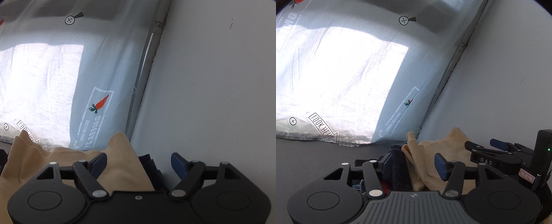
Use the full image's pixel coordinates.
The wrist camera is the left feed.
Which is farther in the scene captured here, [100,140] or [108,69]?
[100,140]

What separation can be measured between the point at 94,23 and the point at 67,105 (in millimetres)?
246

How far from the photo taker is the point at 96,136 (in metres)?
0.41

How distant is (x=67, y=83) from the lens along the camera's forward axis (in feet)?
1.12

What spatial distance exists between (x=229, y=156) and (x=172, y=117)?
0.13m

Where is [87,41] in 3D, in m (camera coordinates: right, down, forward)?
(-0.130, -0.186, 0.299)

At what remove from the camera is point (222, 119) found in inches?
4.78

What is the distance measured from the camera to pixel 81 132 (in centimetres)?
39.5

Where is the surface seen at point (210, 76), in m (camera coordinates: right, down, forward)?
(0.089, -0.046, 0.146)

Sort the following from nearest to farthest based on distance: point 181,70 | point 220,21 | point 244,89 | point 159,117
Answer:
1. point 244,89
2. point 220,21
3. point 181,70
4. point 159,117

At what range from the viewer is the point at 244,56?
0.303 ft

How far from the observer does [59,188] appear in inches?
1.99

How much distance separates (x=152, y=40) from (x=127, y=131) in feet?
0.93

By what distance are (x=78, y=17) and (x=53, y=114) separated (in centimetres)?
30.0

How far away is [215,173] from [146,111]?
0.29 metres

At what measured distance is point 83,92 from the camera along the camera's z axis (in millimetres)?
351

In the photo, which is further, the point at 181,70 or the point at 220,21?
the point at 181,70

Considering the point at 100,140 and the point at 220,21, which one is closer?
the point at 220,21

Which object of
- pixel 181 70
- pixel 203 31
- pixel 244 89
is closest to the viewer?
pixel 244 89

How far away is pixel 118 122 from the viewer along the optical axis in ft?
1.32

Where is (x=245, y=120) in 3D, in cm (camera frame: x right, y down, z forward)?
(9.6, 0.5, 9.1)

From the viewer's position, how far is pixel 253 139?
3.16 inches

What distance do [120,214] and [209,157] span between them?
12.5cm
